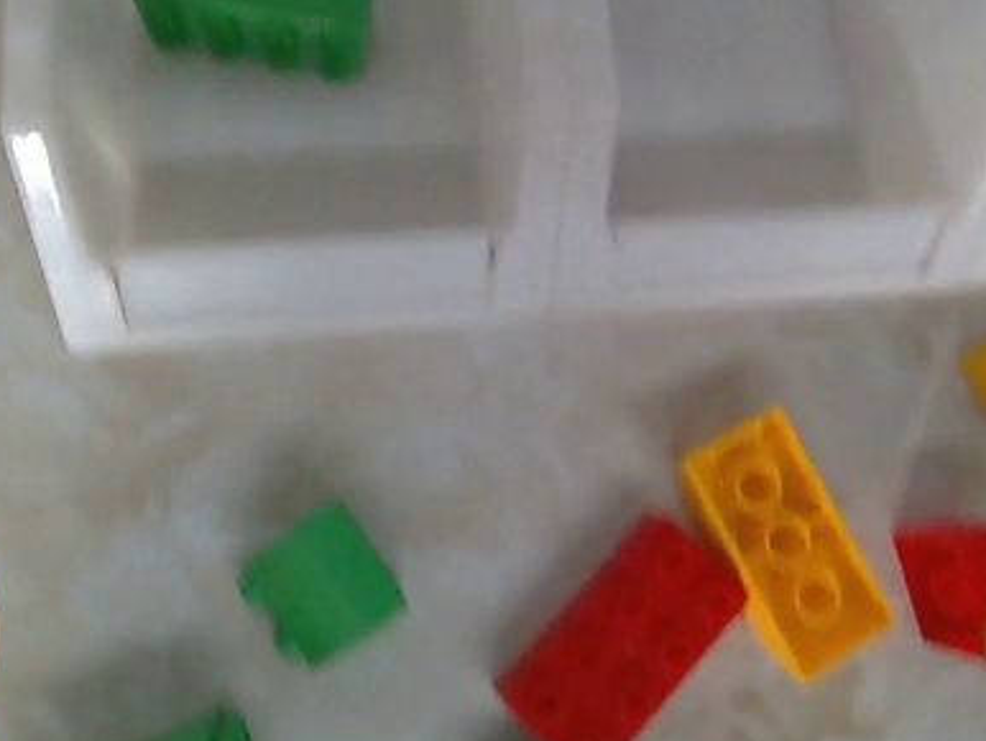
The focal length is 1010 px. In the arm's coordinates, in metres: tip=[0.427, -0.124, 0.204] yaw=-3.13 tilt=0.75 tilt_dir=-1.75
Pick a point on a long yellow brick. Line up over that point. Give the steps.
Long yellow brick: at (785, 504)
Going straight down, the gripper lands at: (375, 547)
Error right in the image: about 0.113 m
Error up in the image: about 0.011 m
Image right, in the arm's axes = (cos(yaw), sin(yaw)) = (cos(-3.13), sin(-3.13)) = (-1.000, -0.012)
Image up, in the arm's axes = (-sin(yaw), cos(yaw)) = (0.012, -1.000)
Move = error right * image right + error up * image up = 0.113 * (-1.000, -0.012) + 0.011 * (0.012, -1.000) = (-0.113, -0.012) m
New position = tip + move = (0.427, -0.124) + (-0.113, -0.012) = (0.314, -0.136) m
Length of the move = sqrt((-0.113)^2 + (-0.012)^2) = 0.114 m
Lined up already (within 0.02 m)? 0.114 >= 0.02, so no
